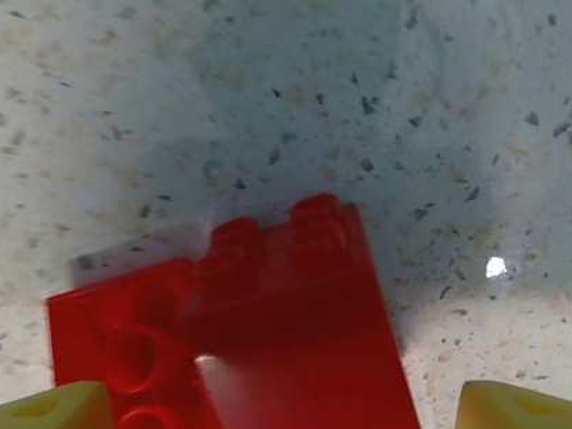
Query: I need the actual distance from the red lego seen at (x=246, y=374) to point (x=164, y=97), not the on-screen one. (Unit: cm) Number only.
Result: 5.4
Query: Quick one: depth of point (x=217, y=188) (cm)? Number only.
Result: 10.9
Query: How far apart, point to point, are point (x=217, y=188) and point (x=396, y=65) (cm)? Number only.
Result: 4.2
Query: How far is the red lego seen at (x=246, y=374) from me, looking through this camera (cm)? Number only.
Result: 8.5
